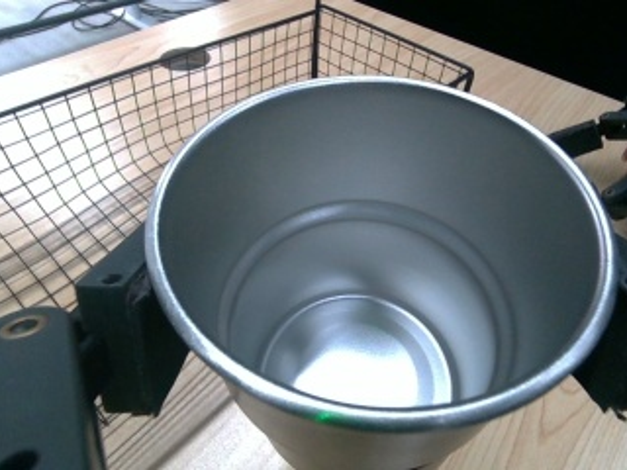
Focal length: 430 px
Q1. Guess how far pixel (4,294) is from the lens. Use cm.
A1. 24.3 cm.

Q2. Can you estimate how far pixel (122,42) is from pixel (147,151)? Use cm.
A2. 19.7 cm.

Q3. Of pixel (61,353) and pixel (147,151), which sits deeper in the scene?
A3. Pixel (147,151).

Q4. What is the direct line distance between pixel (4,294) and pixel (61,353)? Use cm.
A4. 22.4 cm.

